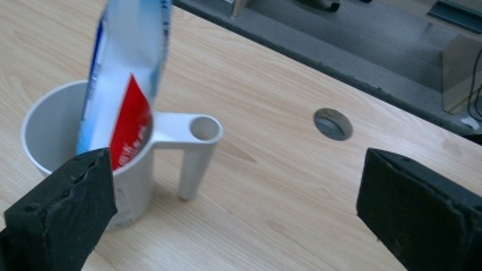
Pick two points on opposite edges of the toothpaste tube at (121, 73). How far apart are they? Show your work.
Physical size ≈ 4.0 cm
Edges: (91, 68), (158, 80)
Size in the image = √((158 − 91)² + (80 − 68)²) = 68 px
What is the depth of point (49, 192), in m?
0.07
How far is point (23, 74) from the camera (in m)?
0.31
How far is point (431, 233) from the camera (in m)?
0.07
